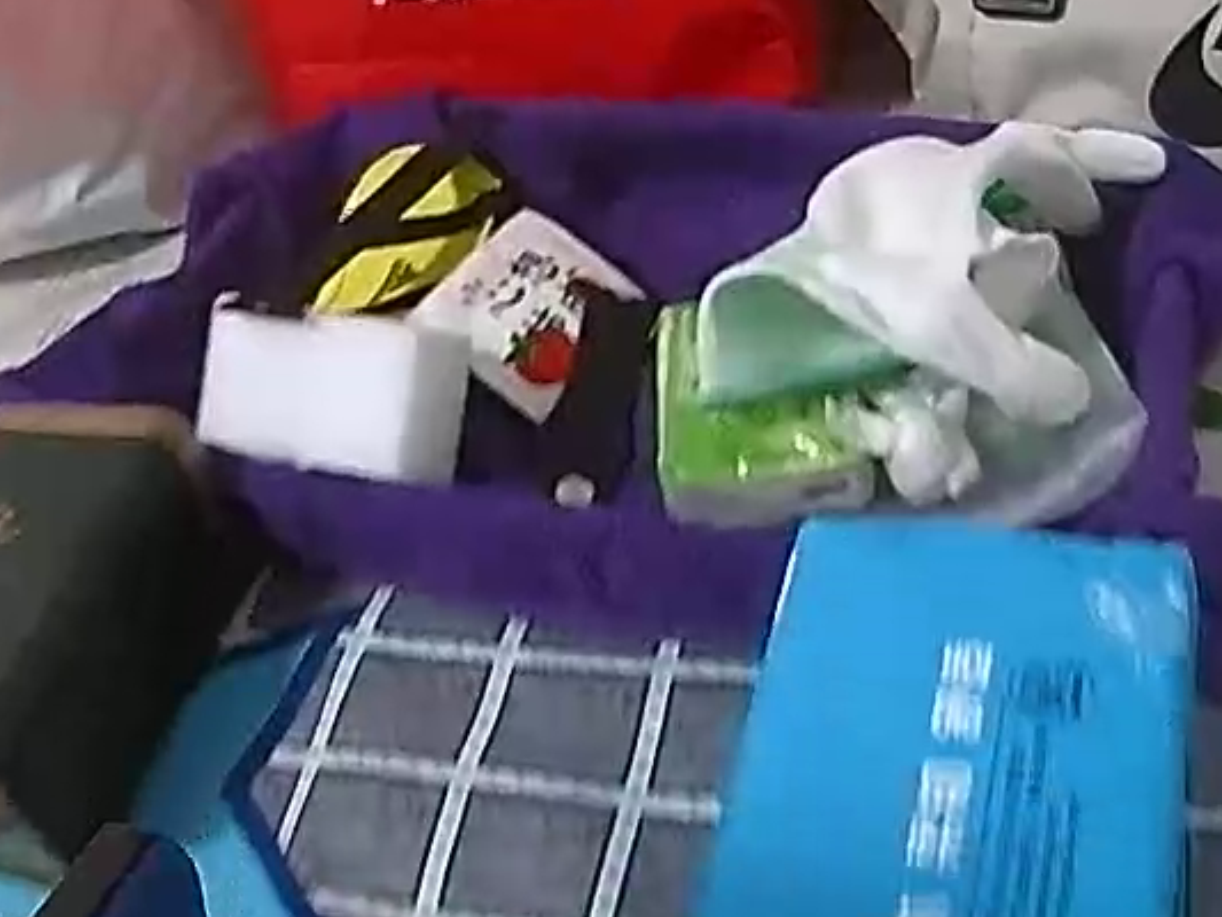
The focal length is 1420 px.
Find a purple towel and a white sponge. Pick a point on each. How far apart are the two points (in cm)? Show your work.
Purple towel: at (679, 193), depth ≈ 51.0 cm
White sponge: at (335, 390), depth ≈ 38.8 cm
Gap across the image ≈ 12.0 cm
Depth gap = 51.0 − 38.8 = 12.2 cm
Distance = √(gap across the image² + depth gap²) = √(12.0² + 12.2²) = 17.1 cm
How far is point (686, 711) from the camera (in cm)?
34.8
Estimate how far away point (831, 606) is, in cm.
29.3
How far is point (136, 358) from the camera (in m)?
0.429
